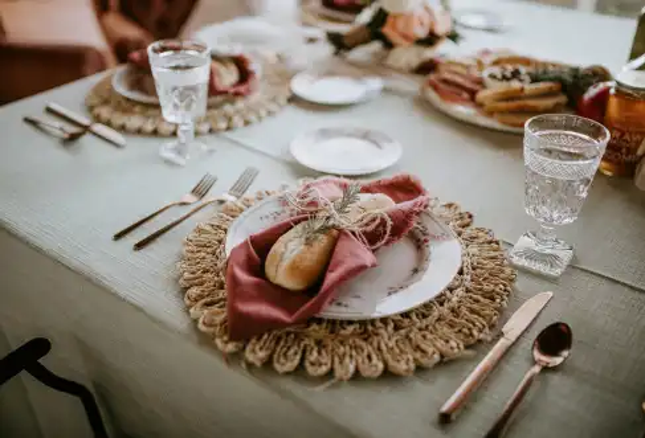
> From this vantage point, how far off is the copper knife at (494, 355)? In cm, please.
97.8
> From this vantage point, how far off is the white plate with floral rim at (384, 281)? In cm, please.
106.5
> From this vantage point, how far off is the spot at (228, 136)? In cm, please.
144.6
